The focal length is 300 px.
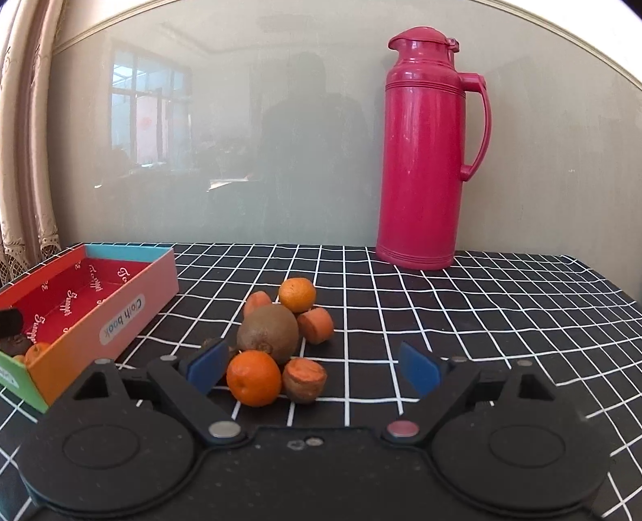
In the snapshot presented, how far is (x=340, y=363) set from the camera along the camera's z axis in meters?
0.24

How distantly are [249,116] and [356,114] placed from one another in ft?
0.63

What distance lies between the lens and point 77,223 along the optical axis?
1.900ft

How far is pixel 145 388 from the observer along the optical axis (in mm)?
75

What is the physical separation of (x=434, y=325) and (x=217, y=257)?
0.35 m

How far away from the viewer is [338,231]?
562 millimetres

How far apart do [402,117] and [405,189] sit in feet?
0.36

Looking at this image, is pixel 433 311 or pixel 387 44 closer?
pixel 433 311

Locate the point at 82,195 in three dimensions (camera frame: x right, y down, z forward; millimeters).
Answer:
(-578, -166, 554)

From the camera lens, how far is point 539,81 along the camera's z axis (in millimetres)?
423

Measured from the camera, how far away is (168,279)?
0.33 metres

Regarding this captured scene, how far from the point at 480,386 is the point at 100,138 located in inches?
30.29

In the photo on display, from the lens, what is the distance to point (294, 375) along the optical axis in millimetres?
193

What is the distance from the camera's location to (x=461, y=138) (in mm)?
392

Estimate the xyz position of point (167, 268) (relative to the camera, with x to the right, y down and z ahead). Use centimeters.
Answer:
(-17.9, 0.8, 32.1)

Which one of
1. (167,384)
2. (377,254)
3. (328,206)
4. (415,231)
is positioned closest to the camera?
(167,384)

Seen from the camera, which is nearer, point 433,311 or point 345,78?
point 433,311

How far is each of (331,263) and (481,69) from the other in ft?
1.56

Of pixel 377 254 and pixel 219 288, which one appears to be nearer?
pixel 219 288

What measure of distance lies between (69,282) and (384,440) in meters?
0.44

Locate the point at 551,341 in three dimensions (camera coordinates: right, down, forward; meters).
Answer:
(0.259, 0.087, 0.256)

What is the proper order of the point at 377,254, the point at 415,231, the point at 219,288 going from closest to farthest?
the point at 219,288 → the point at 415,231 → the point at 377,254

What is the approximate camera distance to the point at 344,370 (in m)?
0.24
